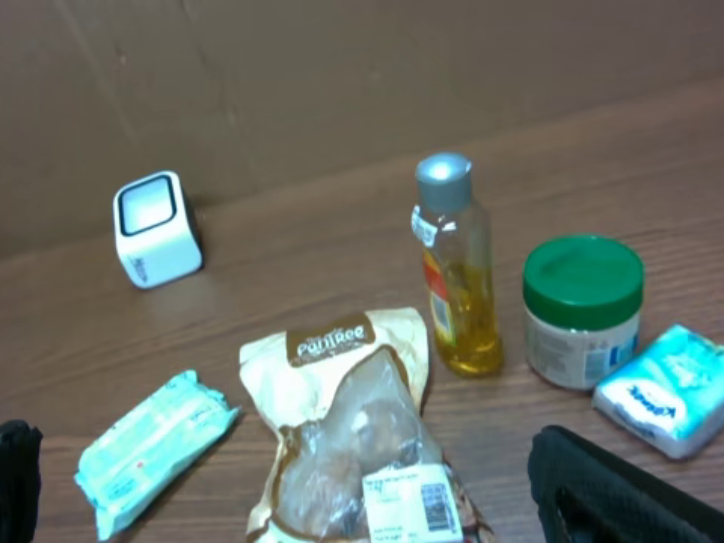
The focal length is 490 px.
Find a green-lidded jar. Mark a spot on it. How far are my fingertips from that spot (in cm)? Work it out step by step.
Where the fingertips would meet: at (296, 449), depth ~ 9.5 cm
Green-lidded jar: at (584, 269), depth ~ 29.3 cm
Ahead = object depth - fingertip depth = 29.3 - 9.5 = 19.8 cm
Right of the fingertips ~ 17.3 cm
Down from the fingertips ~ -3.5 cm
Distance = sqrt(ahead**2 + right**2 + down**2) = sqrt(19.8**2 + 17.3**2 + (-3.5)**2) = 26.5 cm
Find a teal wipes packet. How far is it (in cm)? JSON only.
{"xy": [159, 438], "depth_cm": 37.6}
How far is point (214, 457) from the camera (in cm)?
37.5
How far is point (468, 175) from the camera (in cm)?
27.7
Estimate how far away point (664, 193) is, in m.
0.444
